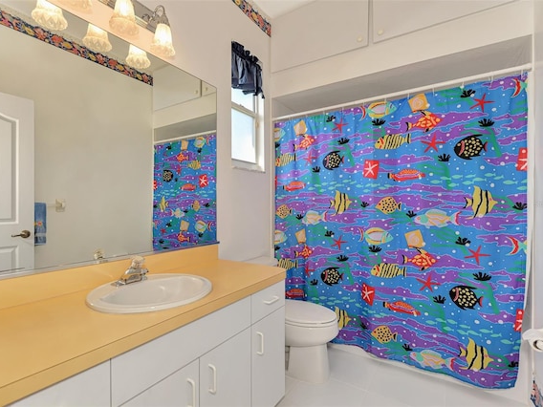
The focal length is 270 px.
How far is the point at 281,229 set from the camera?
2321 millimetres

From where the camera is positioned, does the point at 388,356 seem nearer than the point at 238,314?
No

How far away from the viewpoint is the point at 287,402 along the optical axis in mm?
1591

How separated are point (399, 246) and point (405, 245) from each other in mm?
44

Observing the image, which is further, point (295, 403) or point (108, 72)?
point (295, 403)

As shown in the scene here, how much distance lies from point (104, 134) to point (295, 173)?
143 centimetres

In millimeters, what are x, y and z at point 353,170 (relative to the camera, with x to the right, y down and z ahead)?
(601, -244, 1990)

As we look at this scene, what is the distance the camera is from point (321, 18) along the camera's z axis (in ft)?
6.81

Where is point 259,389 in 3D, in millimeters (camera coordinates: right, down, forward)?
(-60, 898, 1280)

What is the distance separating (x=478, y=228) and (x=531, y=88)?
0.79 m

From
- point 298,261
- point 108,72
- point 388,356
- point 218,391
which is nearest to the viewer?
point 218,391

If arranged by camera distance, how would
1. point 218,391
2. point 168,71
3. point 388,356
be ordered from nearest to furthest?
point 218,391, point 168,71, point 388,356

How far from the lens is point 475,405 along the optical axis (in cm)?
161

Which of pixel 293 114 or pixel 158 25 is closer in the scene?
pixel 158 25

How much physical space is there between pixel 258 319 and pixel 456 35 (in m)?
1.99

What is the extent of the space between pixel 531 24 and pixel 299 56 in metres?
1.38

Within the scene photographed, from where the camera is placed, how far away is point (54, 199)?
1.02 m

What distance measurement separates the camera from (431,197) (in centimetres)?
172

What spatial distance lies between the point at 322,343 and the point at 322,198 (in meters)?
1.02

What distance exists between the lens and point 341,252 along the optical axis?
2.03m

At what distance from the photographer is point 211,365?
99cm

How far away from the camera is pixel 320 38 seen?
2.08 metres

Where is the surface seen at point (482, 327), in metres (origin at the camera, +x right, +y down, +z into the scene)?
(1.21, 0.72, 1.58)
